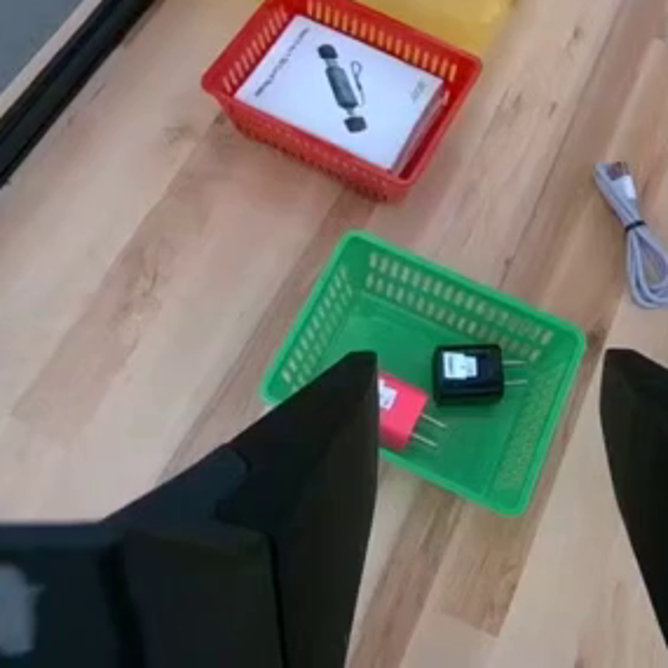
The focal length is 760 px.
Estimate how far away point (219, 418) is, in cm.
44.8
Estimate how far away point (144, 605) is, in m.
0.037
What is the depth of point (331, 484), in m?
0.072
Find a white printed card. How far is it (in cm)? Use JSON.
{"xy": [343, 85], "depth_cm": 51.1}
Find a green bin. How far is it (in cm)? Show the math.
Location: (310, 326)
Edges: (300, 310), (553, 427)
Size in pixels = √((553 - 300)² + (427 - 310)²) = 279 px
Physical size ≈ 15.3 cm
Depth = focal length × physical size / size in pixels = 760 × 15.3 / 279 = 41.7 cm
